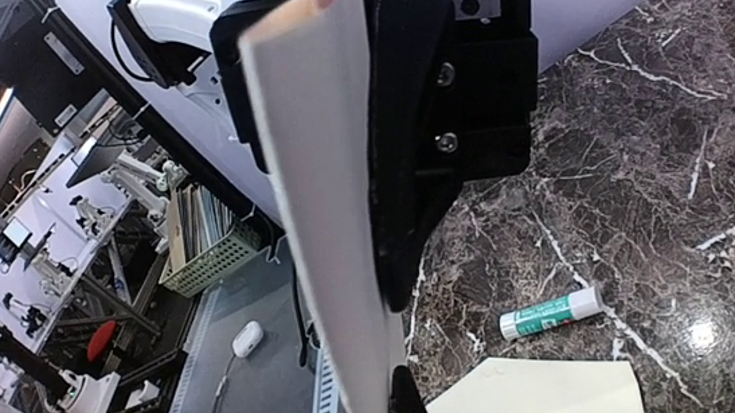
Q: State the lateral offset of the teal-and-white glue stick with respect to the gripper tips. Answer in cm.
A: Right: 15.6 centimetres
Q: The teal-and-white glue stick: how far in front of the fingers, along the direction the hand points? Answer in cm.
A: 18.6 centimetres
